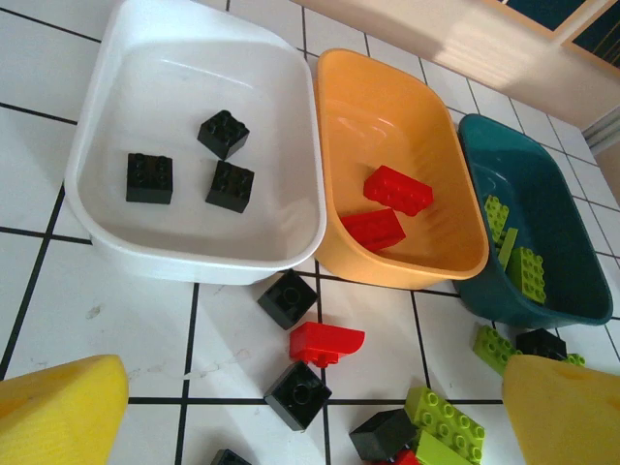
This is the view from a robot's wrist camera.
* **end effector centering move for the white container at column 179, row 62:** 12.5 cm left, 5.8 cm up
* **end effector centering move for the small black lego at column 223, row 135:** 7.5 cm left, 0.4 cm up
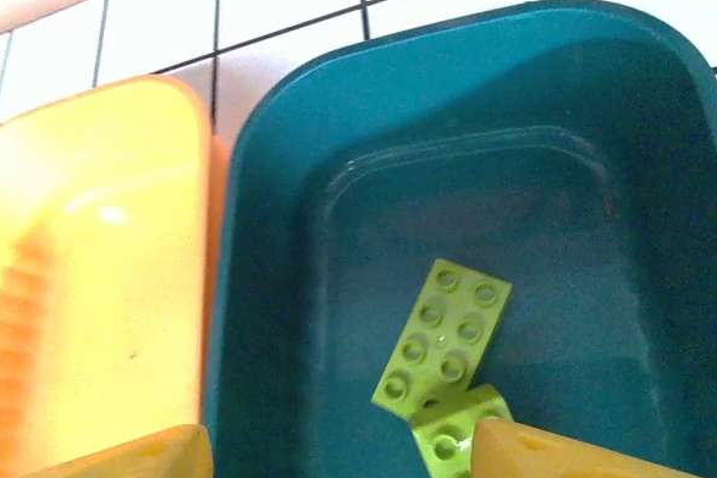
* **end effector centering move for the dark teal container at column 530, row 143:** 8.9 cm right, 2.7 cm up
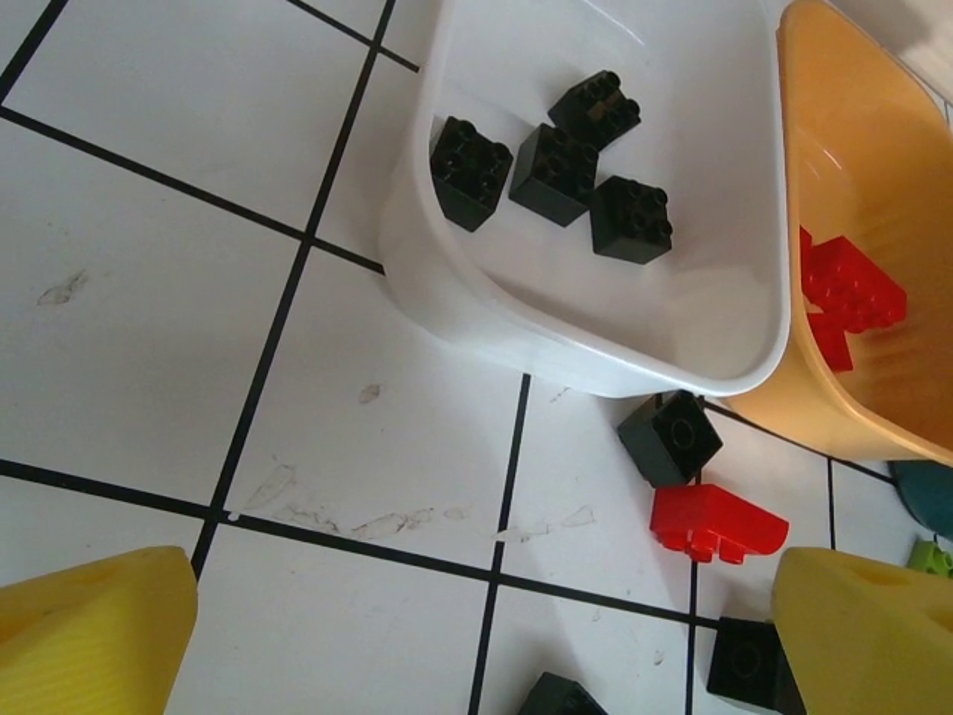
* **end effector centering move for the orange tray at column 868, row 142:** 25.7 cm right, 3.1 cm up
